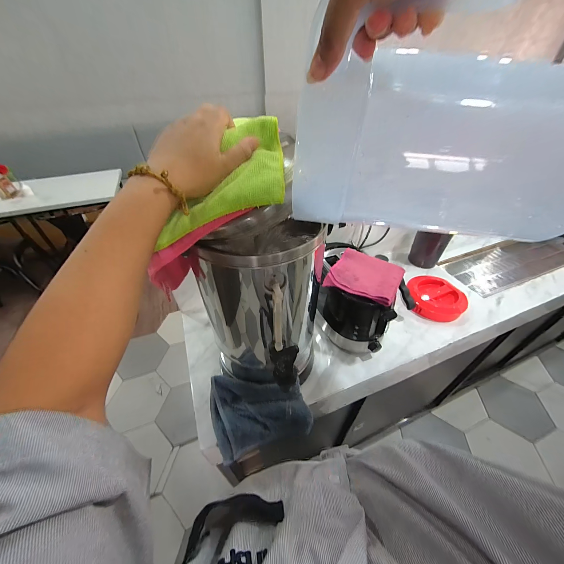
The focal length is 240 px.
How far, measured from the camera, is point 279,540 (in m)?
0.19

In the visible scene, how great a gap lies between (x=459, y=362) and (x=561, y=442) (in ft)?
2.91

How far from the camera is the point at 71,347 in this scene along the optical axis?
19.2cm

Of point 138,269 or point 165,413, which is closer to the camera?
point 138,269

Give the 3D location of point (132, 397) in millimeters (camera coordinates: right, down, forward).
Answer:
(-891, 685, 1450)

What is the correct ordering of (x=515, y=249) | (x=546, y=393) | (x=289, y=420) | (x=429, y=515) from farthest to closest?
1. (x=546, y=393)
2. (x=515, y=249)
3. (x=289, y=420)
4. (x=429, y=515)

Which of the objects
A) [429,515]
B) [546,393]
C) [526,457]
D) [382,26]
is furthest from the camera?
[546,393]

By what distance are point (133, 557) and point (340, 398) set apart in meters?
0.52

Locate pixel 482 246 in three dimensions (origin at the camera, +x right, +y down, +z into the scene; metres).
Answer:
(0.723, -0.127, 0.879)

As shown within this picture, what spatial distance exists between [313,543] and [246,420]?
32.2 centimetres

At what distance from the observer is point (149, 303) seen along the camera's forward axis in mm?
1964

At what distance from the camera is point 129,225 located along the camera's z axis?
217 mm

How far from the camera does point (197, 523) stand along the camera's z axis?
0.21m

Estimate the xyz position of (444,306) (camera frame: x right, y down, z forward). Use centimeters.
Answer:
(46.5, 7.1, 69.9)

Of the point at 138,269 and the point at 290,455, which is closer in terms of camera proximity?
the point at 138,269

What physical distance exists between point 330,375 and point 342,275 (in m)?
0.23

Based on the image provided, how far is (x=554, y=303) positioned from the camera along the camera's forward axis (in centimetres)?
70.2

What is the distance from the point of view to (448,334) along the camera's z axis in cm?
64.6

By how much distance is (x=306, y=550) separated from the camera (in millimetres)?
178

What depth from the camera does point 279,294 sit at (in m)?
0.32

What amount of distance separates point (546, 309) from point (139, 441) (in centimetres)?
176.6

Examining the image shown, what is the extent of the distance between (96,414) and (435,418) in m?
1.67
